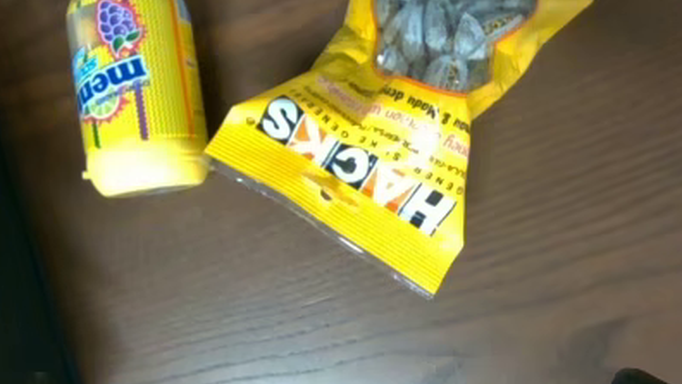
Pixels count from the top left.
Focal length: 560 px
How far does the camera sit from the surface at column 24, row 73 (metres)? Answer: Around 0.310 m
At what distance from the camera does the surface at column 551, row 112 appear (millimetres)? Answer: Around 265 mm
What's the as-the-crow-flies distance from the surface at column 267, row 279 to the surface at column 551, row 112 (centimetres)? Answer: Around 16.1 cm
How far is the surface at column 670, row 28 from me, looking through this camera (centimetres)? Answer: Around 25.7 cm
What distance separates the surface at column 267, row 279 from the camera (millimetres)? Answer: Around 287 mm
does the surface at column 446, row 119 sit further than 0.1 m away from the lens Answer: Yes
